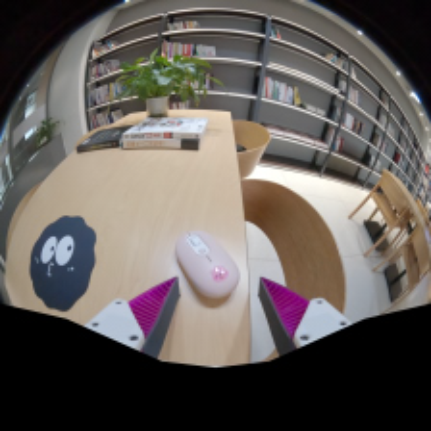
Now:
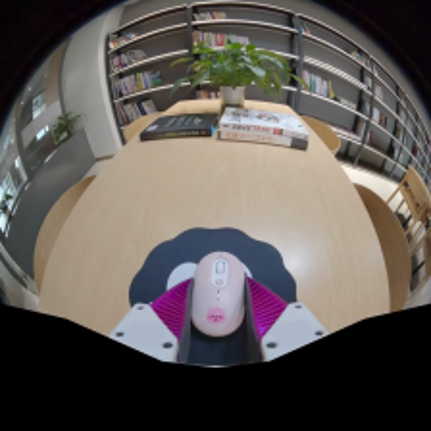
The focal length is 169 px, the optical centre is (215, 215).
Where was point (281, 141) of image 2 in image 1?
[171, 144]
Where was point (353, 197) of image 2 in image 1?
[228, 191]
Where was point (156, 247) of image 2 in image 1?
[48, 226]
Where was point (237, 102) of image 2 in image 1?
[159, 113]
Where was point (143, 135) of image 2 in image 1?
[79, 148]
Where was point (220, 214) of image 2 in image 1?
[82, 206]
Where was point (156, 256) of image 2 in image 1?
[46, 231]
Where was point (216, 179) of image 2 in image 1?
[95, 182]
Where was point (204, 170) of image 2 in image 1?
[94, 175]
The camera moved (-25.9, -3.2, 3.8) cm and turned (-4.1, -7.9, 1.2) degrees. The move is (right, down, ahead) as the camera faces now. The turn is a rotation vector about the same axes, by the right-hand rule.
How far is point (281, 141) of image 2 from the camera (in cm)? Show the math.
In image 1: (171, 144)
Lens distortion: too large to triangulate
Depth by eye ≈ 42.0 cm
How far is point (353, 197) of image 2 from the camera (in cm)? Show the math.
In image 1: (228, 191)
Lens distortion: too large to triangulate
Depth by eye ≈ 30.0 cm
